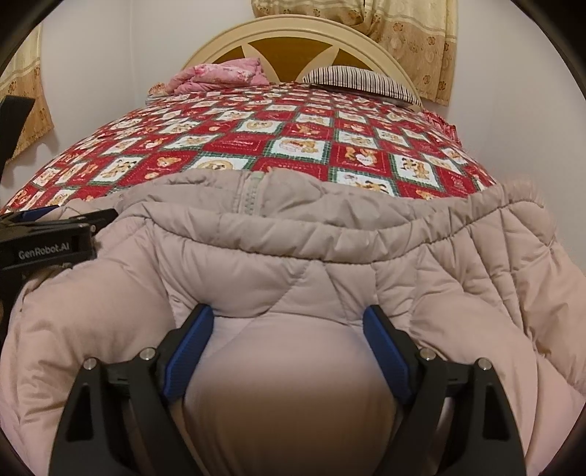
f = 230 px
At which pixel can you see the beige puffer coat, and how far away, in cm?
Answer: (300, 249), 10.7 centimetres
